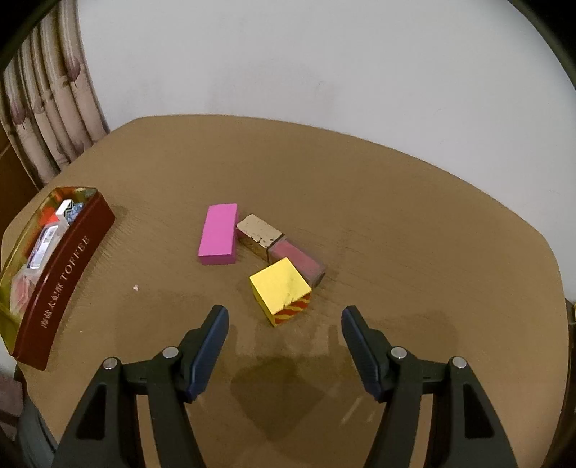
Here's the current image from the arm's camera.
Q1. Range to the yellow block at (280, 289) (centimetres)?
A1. About 13.9 centimetres

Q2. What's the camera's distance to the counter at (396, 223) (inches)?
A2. About 8.4 inches

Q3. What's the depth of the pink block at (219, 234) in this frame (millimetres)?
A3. About 187 millimetres

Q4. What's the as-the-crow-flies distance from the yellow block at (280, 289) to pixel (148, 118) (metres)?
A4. About 0.703 metres

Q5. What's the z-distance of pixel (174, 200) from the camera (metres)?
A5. About 0.246 metres

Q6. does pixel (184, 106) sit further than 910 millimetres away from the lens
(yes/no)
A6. No

